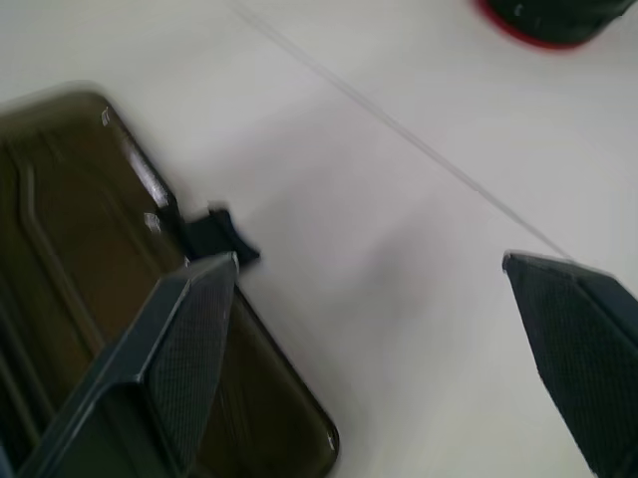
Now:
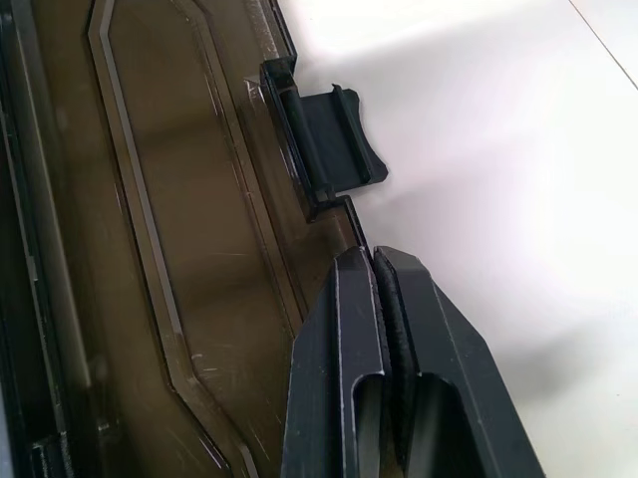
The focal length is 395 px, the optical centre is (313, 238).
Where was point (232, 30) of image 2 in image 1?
[134, 170]
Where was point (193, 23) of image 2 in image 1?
[105, 172]
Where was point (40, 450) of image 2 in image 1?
out of view
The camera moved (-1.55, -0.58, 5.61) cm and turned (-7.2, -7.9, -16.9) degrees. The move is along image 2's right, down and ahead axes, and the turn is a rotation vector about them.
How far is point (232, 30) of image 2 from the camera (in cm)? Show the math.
Same point in image 1: (134, 170)
Lens distortion: small
With the camera's turn undone = (134, 170) rotated by (7.2, 7.9, 16.9) degrees = (224, 81)
Disparity in y = 81 - 30 = 51 px
Pixels from centre = 81 - 238 = -157 px
Depth = (focal length * move down - pixels from centre * move ahead) / disparity = (395 * (-0.58) - (-157) * 5.61) / 51 = (-229.1 - (-880.77)) / 51 = 651.67 / 51 = 12.8 cm
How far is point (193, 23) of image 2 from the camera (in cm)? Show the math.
Same point in image 1: (105, 172)
Lens distortion: small
With the camera's turn undone = (105, 172) rotated by (7.2, 7.9, 16.9) degrees = (197, 76)
Disparity in y = 76 - 23 = 53 px
Pixels from centre = 76 - 238 = -162 px
Depth = (focal length * move down - pixels from centre * move ahead) / disparity = (395 * (-0.58) - (-162) * 5.61) / 53 = (-229.1 - (-908.82)) / 53 = 679.72 / 53 = 12.8 cm
